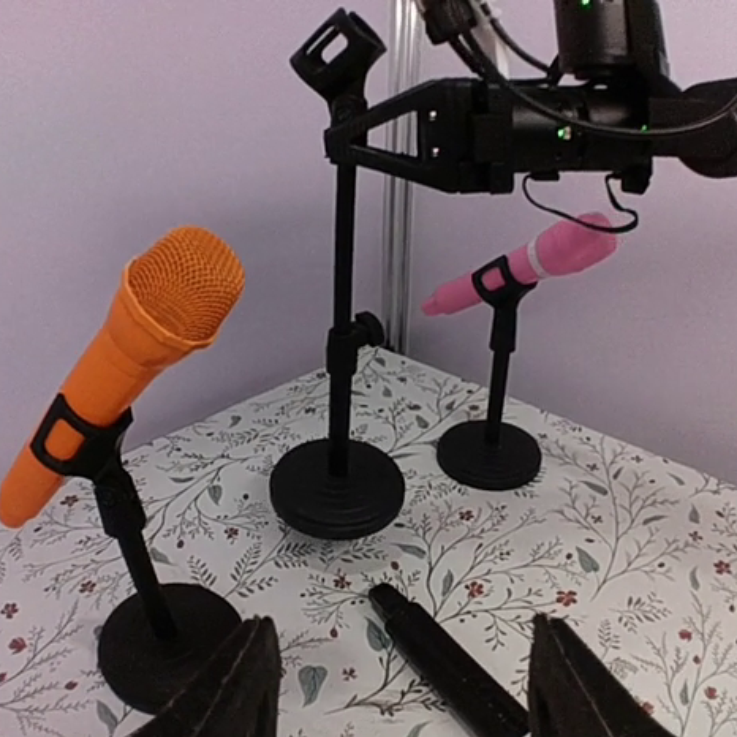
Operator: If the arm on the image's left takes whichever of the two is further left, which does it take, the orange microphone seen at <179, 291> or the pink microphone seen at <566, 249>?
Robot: The orange microphone.
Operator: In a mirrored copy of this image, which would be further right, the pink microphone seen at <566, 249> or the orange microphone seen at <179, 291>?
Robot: The orange microphone.
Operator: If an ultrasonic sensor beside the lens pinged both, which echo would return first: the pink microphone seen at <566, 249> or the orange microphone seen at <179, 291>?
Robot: The orange microphone.
